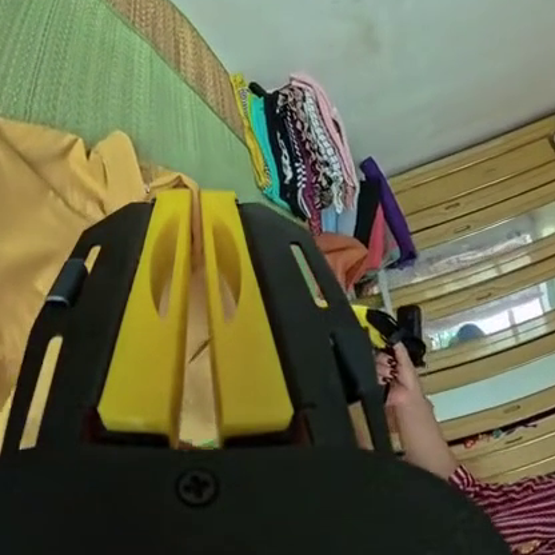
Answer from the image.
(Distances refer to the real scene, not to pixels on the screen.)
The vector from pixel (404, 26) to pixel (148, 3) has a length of 3.7 ft.
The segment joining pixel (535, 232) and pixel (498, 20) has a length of 5.0 ft.
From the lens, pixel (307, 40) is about 4.5 ft away.
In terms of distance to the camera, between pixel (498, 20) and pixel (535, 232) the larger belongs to pixel (535, 232).
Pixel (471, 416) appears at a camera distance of 7.5 ft.
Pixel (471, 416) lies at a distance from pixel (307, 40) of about 7.9 ft.
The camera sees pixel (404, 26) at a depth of 4.5 ft.
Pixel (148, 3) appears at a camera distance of 2.8 ft.
